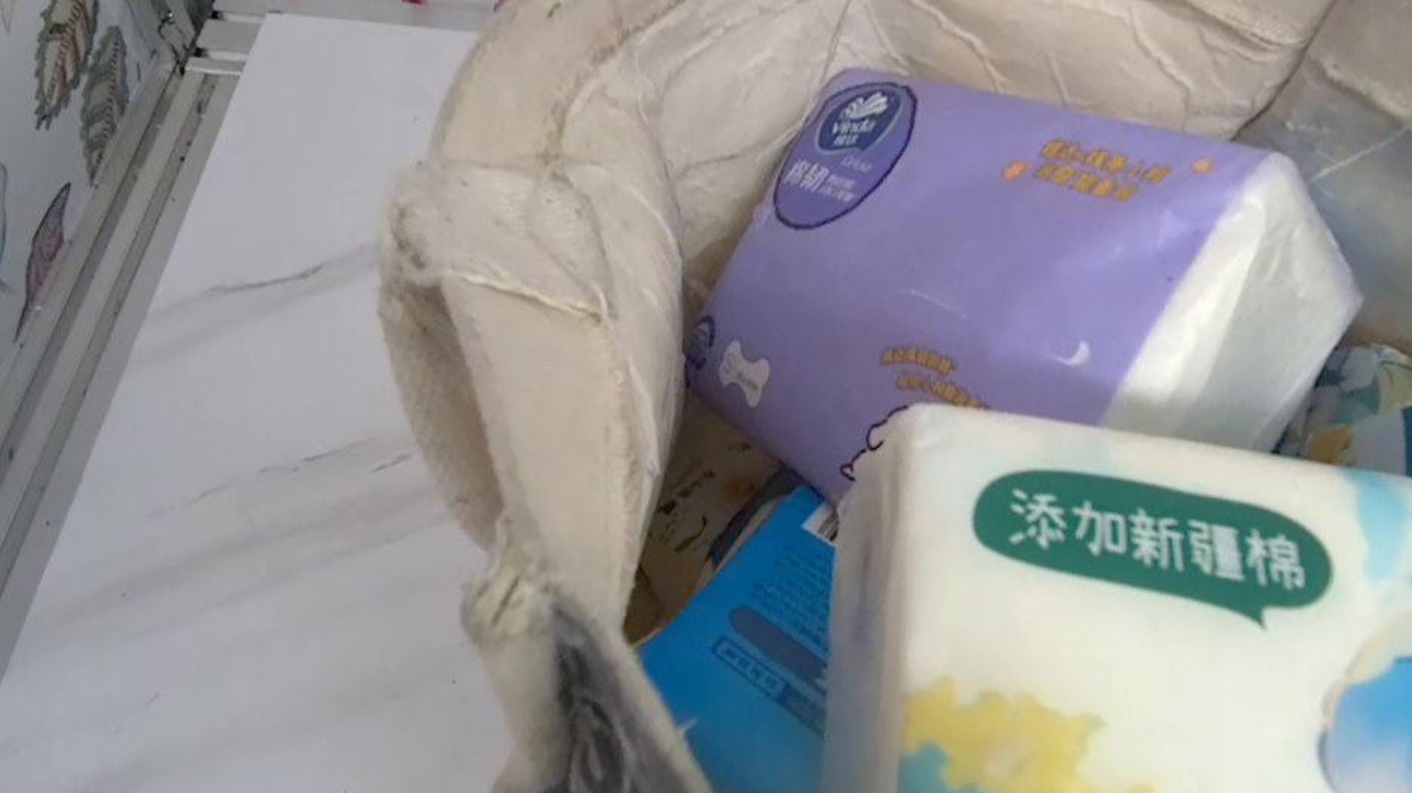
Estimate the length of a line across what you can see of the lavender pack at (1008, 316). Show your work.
True span ≈ 11.6 cm
Edge pixels: (729, 260), (1314, 379)
Apparent span = √((1314 − 729)² + (379 − 260)²) = 597 px
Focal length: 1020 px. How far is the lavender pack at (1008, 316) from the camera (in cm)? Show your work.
Distance from the camera = focal length × true span / apparent span = 1020 × 11.6 / 597 = 19.8 cm
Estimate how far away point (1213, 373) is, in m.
0.173
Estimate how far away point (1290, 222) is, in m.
0.174
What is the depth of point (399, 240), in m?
0.160
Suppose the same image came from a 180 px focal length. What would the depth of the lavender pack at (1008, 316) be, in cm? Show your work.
Distance from the camera = focal length × true span / apparent span = 180 × 11.6 / 597 = 3.5 cm
